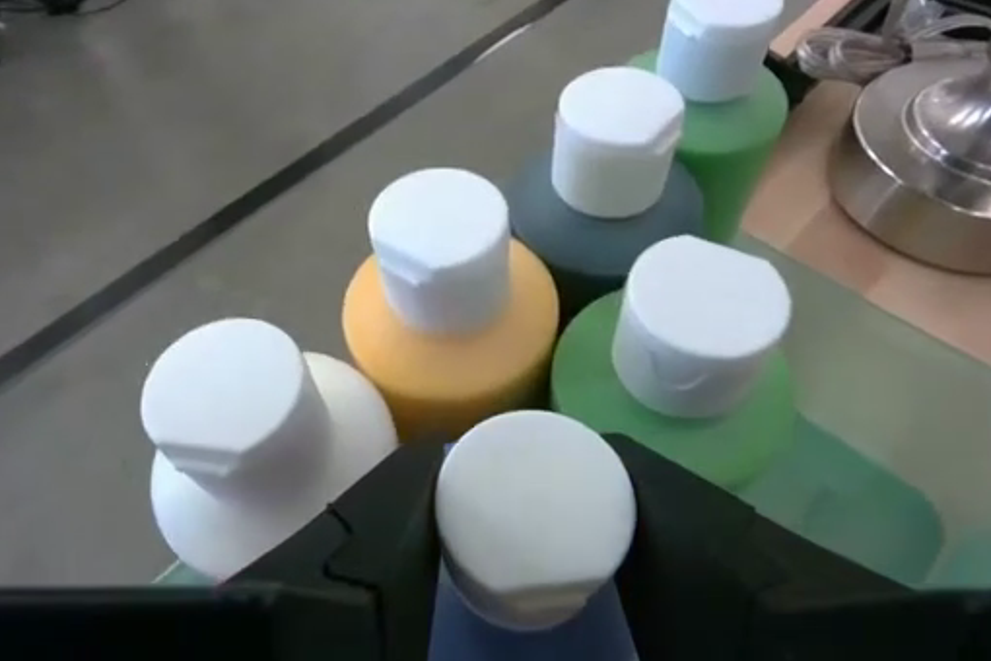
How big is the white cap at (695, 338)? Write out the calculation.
Physical size ≈ 3.2 cm
Edge pixels: (672, 414), (725, 247)
Apparent size = √((725 - 672)² + (414 - 247)²) = 175 px
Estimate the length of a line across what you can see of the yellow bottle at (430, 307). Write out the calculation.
Physical size ≈ 4.8 cm
Edge pixels: (350, 348), (535, 256)
Apparent size = √((535 - 350)² + (348 - 256)²) = 207 px
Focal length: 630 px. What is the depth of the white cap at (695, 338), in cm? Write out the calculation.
Distance = focal length · physical size / apparent size = 630 · 3.2 / 175 = 11.5 cm
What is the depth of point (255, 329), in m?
0.110
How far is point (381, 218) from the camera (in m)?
0.124
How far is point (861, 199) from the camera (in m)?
0.327
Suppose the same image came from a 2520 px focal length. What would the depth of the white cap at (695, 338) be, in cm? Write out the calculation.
Distance = focal length · physical size / apparent size = 2520 · 3.2 / 175 = 46.1 cm
